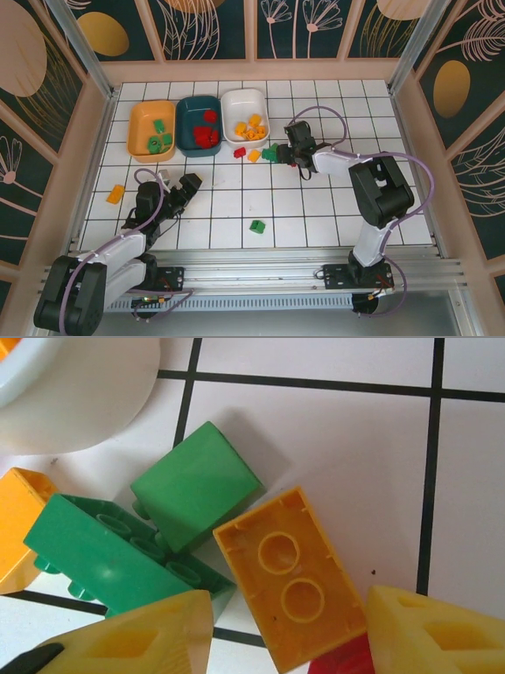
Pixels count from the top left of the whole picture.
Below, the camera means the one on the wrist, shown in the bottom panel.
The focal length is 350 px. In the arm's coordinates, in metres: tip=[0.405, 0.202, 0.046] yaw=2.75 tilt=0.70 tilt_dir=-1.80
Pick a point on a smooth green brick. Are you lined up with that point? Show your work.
Smooth green brick: pixel (197, 484)
Going straight down, the gripper lands at: (299, 594)
Gap right in the picture ≈ -0.033 m
Gap up in the picture ≈ 0.039 m
Picture right, in the arm's axes = (cos(yaw), sin(yaw)) = (cos(2.75), sin(2.75)) = (-0.924, 0.382)
Picture up, in the arm's axes = (-sin(yaw), cos(yaw)) = (-0.382, -0.924)
Move = gap right × picture right + gap up × picture up = -0.033 × (-0.924, 0.382) + 0.039 × (-0.382, -0.924) = (0.016, -0.049) m
Target = tip + move = (0.405, 0.202) + (0.016, -0.049) = (0.421, 0.153) m
Length of the move = √(0.016² + (-0.049)²) = 0.052 m
Lined up (within 0.02 m)? 0.052 ≥ 0.02, so no
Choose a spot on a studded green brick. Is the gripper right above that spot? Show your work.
Studded green brick: pixel (105, 554)
Going straight down, the gripper lands at: (299, 594)
Gap right in the picture ≈ -0.057 m
Gap up in the picture ≈ 0.015 m
Picture right, in the arm's axes = (cos(yaw), sin(yaw)) = (cos(2.75), sin(2.75)) = (-0.924, 0.382)
Picture up, in the arm's axes = (-sin(yaw), cos(yaw)) = (-0.382, -0.924)
Move = gap right × picture right + gap up × picture up = -0.057 × (-0.924, 0.382) + 0.015 × (-0.382, -0.924) = (0.047, -0.036) m
Target = tip + move = (0.405, 0.202) + (0.047, -0.036) = (0.452, 0.166) m
Length of the move = √(0.047² + (-0.036)²) = 0.059 m
Lined up (within 0.02 m)? 0.059 ≥ 0.02, so no
